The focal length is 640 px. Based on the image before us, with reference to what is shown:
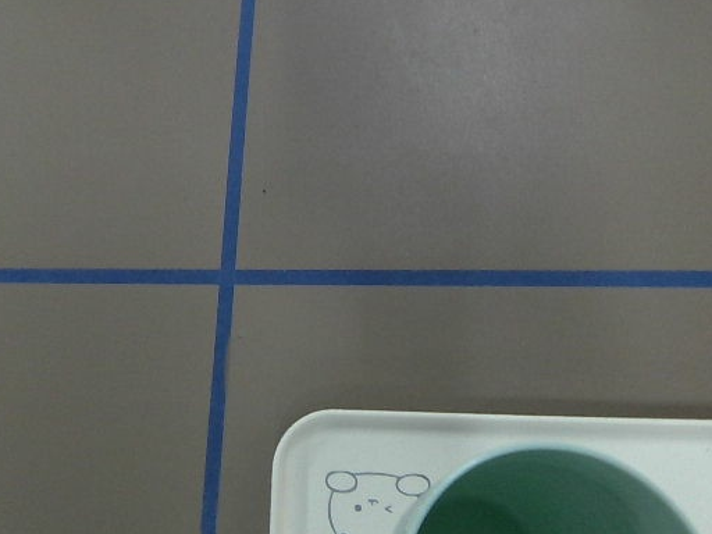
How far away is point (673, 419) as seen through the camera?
0.367 m

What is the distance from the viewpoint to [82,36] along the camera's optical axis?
0.450 metres

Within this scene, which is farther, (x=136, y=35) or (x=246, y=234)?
(x=136, y=35)

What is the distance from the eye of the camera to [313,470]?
1.254 ft

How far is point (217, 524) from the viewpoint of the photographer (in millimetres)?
387

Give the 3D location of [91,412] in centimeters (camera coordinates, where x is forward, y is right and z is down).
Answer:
(40.7, -16.8, 9.2)

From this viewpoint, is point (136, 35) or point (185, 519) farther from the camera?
point (136, 35)

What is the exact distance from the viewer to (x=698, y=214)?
38.3 centimetres

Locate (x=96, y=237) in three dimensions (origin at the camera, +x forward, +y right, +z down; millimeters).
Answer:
(425, -174, -20)

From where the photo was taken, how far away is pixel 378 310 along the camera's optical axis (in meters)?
0.396

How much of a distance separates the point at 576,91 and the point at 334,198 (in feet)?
0.545

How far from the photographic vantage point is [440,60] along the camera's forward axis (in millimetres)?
416

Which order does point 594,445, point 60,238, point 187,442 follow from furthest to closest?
point 60,238 → point 187,442 → point 594,445

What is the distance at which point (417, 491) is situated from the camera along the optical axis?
0.373 m

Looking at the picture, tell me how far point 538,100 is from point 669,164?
3.41 inches

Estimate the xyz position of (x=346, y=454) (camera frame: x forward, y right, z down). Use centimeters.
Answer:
(38.1, -0.5, 11.0)

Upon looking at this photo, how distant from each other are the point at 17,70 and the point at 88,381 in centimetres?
23.2

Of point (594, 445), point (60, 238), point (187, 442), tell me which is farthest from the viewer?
point (60, 238)

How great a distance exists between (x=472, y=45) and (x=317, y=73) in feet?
0.337

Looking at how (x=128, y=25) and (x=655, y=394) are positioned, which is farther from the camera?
(x=128, y=25)

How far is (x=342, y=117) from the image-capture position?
41.8cm

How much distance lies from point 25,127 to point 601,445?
0.428 meters

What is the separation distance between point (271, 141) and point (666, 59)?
0.254 metres
